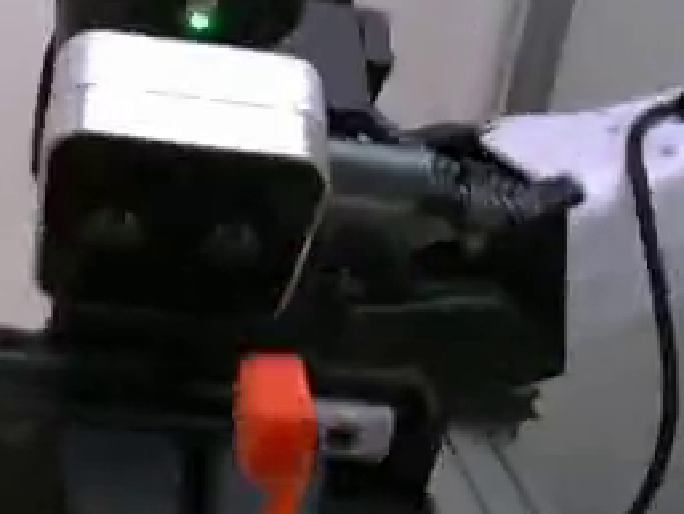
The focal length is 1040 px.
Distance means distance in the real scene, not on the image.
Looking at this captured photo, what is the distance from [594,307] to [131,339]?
16.6 centimetres

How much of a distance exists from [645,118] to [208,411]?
20.7cm

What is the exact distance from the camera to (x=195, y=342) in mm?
209

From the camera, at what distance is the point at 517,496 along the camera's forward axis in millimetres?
878

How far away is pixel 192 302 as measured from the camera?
17.1 cm

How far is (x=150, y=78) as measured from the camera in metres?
0.148

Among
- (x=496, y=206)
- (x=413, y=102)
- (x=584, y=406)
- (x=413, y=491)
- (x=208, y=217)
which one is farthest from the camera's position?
(x=584, y=406)

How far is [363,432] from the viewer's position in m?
0.207

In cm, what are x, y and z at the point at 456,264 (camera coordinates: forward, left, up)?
(28.4, -3.0, -0.2)

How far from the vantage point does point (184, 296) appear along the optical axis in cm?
17.0

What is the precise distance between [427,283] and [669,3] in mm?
721

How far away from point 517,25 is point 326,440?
73.6 centimetres

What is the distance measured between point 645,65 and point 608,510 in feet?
1.548

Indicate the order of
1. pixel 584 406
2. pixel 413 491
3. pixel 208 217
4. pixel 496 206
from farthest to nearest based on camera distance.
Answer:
pixel 584 406 → pixel 496 206 → pixel 413 491 → pixel 208 217

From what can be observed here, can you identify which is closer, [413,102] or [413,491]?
[413,491]

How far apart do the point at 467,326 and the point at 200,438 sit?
11.6 cm

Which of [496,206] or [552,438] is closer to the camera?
[496,206]

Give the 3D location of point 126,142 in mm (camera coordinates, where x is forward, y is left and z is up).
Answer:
(141, 30, 16)

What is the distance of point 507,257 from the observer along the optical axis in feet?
0.962

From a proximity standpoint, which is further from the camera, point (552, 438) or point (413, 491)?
point (552, 438)

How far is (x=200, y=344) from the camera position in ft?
0.687

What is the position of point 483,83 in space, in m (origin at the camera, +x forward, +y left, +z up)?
(0.930, -0.121, 0.153)

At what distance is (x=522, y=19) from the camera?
2.913ft
